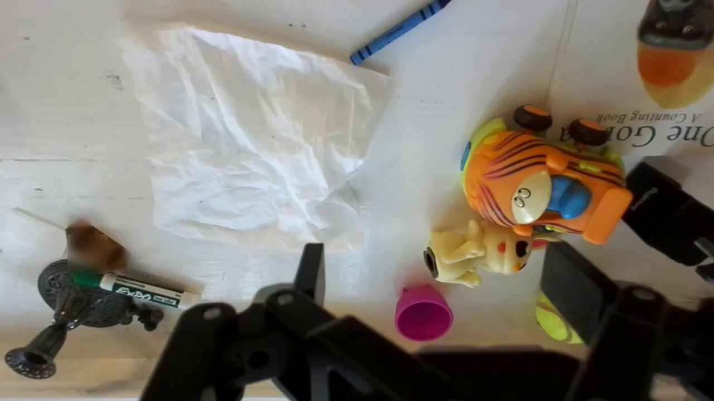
Prompt: Point [14, 376] — depth? Reply in plain English.
Response: About 49.1 centimeters from the camera.

Prompt: how far away is point [494, 118] from the camera in this shot
Reply in plain English.
Response: I'd estimate 33.5 centimeters.

Prompt: distance from camera to point [633, 269]? Reply in plain English.
Response: Maybe 41.9 centimeters.

Prompt: What is the true 3D distance from point [494, 118] to point [527, 168]? Reply in plain English.
Response: The distance is about 6.1 centimeters.

Prompt: Looking at this photo, what's the depth of point [273, 76]? Reply in plain English.
Response: Roughly 31.2 centimeters.

Prompt: How far is point [527, 168] from where the picture was taken? Reply in plain English.
Response: About 29.4 centimeters.

Prompt: I want the one farther from the camera, point [197, 282] or point [690, 205]. Reply in plain English.
Response: The more distant is point [197, 282].

